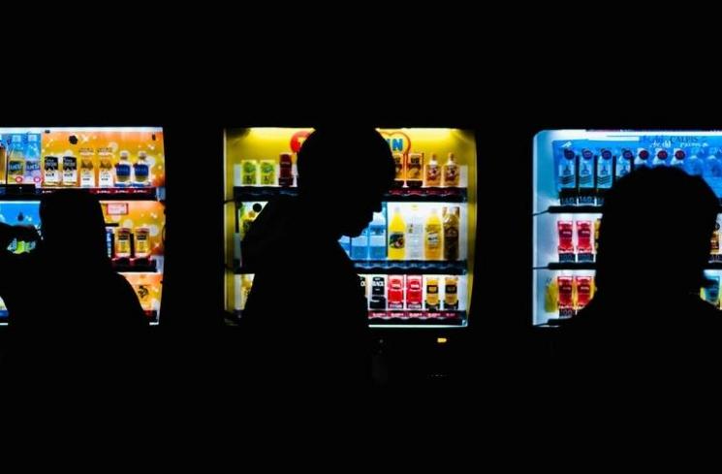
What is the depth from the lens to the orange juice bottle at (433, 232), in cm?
363.5
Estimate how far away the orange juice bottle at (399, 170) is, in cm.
357.6
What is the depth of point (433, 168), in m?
3.578
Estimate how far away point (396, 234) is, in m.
3.680
